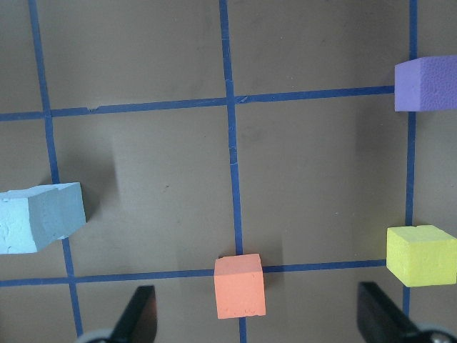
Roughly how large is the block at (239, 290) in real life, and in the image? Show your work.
Real size ~ 7.7 cm
Opposite edges: (236, 256), (242, 316)
Size in pixels = sqrt((242 - 236)**2 + (316 - 256)**2) = 60 px
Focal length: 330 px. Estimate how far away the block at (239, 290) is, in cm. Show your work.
Distance from the camera = focal length * real size / size in pixels = 330 * 7.7 / 60 = 42.4 cm
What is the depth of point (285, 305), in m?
0.48
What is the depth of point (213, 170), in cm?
44.8
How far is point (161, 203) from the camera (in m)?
0.46
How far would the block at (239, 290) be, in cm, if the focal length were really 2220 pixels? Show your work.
Distance from the camera = focal length * real size / size in pixels = 2220 * 7.7 / 60 = 284.9 cm
